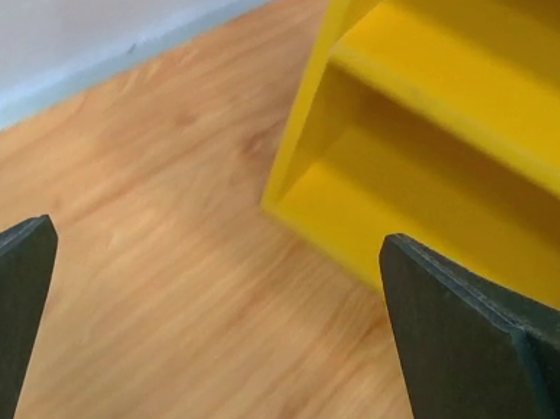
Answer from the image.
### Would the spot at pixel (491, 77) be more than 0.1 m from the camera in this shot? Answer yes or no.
yes

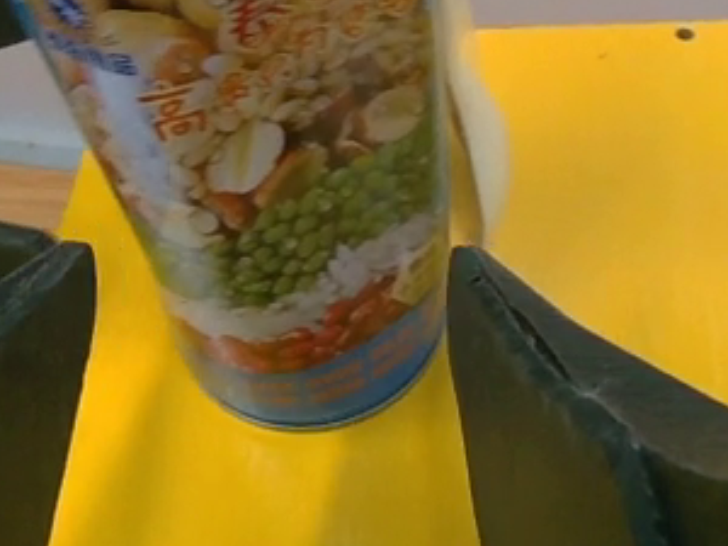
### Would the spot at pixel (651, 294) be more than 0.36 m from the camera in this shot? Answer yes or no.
no

